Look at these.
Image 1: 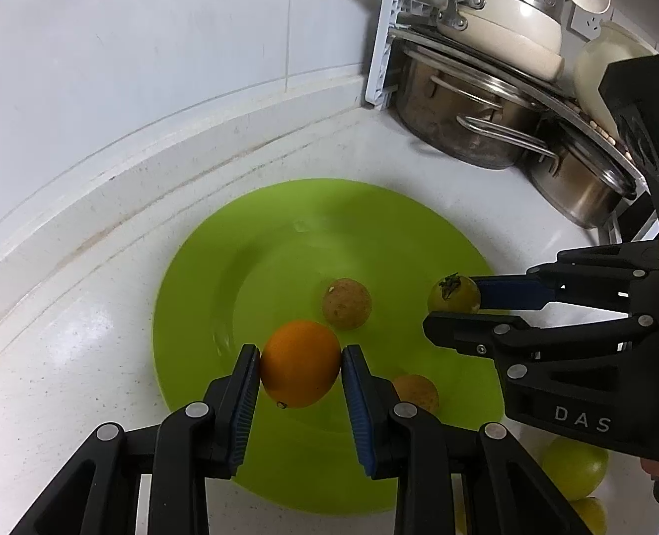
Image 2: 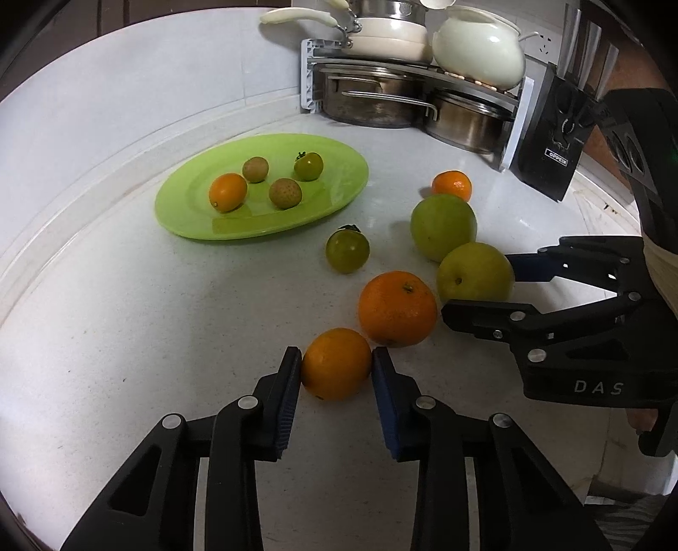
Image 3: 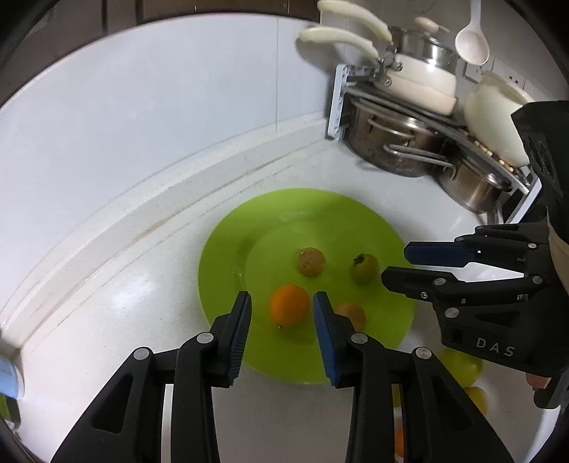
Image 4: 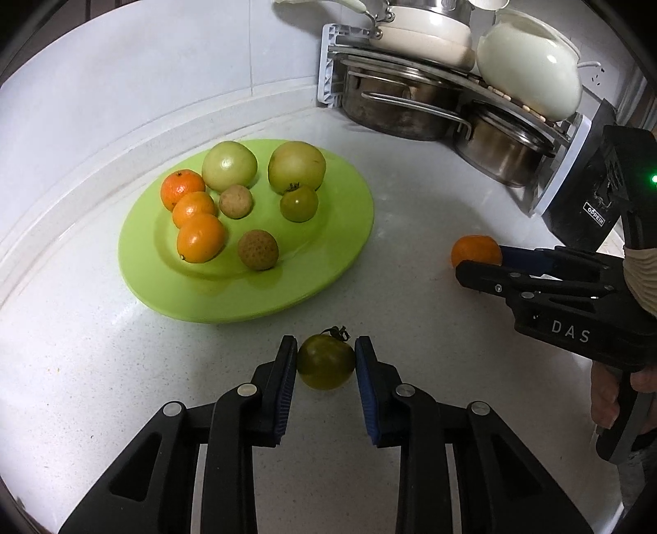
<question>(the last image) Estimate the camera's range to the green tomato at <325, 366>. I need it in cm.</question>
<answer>11.0 cm</answer>
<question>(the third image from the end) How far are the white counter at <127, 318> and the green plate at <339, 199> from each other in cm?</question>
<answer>19.0 cm</answer>
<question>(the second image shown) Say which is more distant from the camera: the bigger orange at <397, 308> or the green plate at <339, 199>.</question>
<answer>the green plate</answer>
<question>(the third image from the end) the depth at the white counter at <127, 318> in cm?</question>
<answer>14.4 cm</answer>
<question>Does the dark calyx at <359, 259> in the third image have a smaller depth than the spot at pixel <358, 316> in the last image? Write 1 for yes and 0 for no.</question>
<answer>0</answer>
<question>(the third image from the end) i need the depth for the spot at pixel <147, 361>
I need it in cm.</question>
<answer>12.6 cm</answer>
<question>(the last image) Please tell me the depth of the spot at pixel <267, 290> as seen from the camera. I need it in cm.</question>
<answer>15.0 cm</answer>
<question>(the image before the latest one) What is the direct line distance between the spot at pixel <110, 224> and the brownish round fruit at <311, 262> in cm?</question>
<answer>23.8 cm</answer>
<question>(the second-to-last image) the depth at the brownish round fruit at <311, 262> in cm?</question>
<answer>19.9 cm</answer>
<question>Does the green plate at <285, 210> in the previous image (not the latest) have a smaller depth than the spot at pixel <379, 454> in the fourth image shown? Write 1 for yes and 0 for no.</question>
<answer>0</answer>
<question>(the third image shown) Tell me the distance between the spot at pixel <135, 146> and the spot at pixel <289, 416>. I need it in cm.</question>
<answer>30.6 cm</answer>
